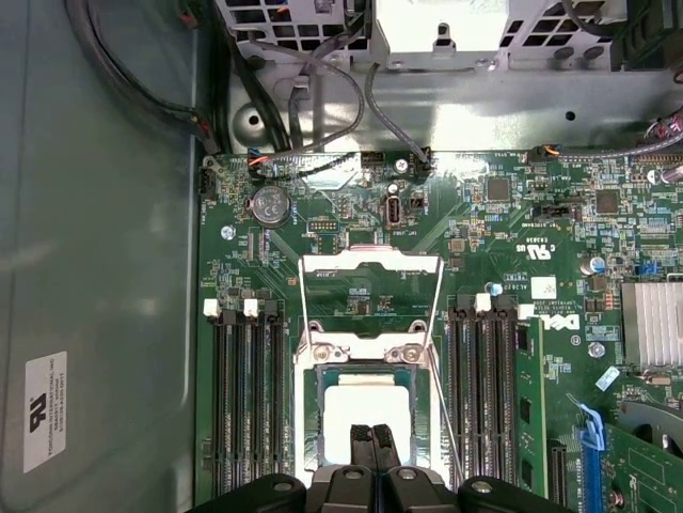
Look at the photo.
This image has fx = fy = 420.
The real-world distance between point x=82, y=493 and point x=520, y=477 is approximately 0.191 m.
The real-world distance between point x=478, y=473 and point x=383, y=290 is approximately 0.105 m.
Looking through the camera, point x=52, y=109 is about 0.124 m away.
From where the picture was taken, point x=478, y=473 is about 0.212 m away.
